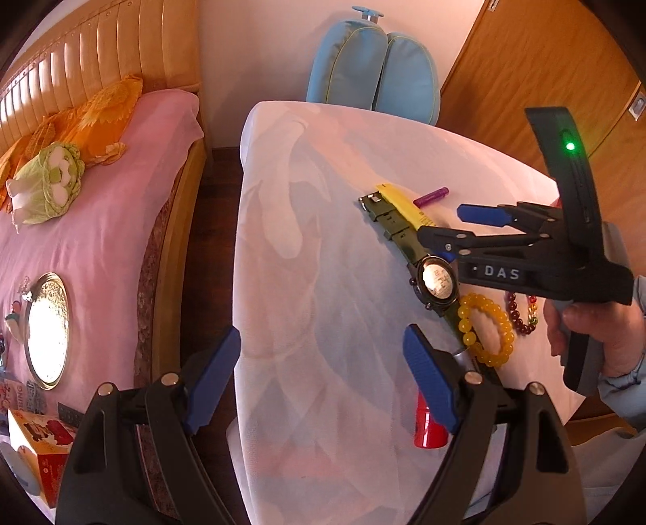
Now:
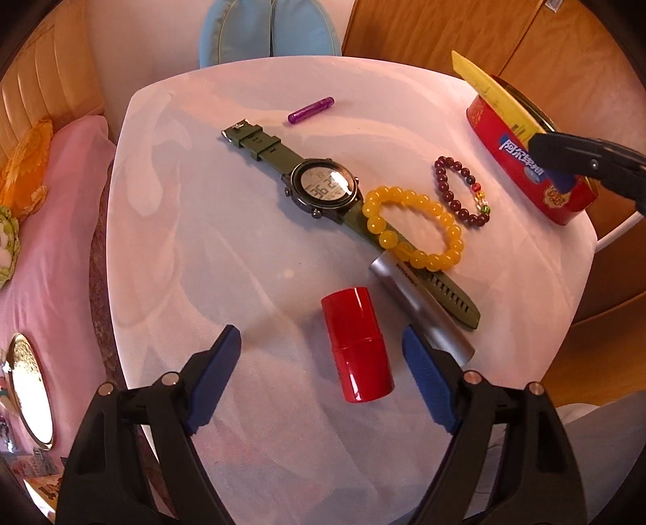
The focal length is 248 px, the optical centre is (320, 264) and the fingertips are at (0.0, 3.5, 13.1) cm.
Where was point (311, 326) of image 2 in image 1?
[405, 391]
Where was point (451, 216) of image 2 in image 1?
[511, 324]
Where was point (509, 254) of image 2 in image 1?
[540, 359]
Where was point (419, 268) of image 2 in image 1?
[481, 363]
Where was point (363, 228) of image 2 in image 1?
[455, 325]
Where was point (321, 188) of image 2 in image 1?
[436, 286]
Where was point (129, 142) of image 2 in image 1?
[261, 165]
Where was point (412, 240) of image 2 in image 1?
[482, 341]
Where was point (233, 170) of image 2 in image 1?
[367, 242]
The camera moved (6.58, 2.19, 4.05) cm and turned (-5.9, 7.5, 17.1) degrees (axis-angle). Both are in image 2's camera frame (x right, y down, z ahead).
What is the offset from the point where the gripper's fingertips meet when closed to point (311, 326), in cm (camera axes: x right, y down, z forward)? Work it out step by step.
In image 1: (405, 391)
Lens distortion: too large to triangulate
Depth by eye ≈ 12.9 cm
Right of the camera = (x − centre x) × depth / focal length = (311 − 320) × 12.9 / 248 = -0.5 cm
Down from the camera = (y − centre y) × depth / focal length = (326 − 264) × 12.9 / 248 = 3.2 cm
Offset = (right, down, depth) − fingertips = (-0.5, 3.2, 12.9) − (0.0, 3.5, 13.1) = (-0.5, -0.3, -0.2) cm
Between the fingers? yes
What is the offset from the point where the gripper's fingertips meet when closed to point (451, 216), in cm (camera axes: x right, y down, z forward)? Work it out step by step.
In image 1: (511, 324)
Lens distortion: too large to triangulate
Depth by eye ≈ 16.8 cm
Right of the camera ≈ 10.0 cm
Down from the camera ≈ -3.7 cm
Offset = (right, down, depth) − fingertips = (10.0, -3.7, 16.8) − (0.0, 3.5, 13.1) = (10.0, -7.2, 3.7) cm
Between the fingers? no
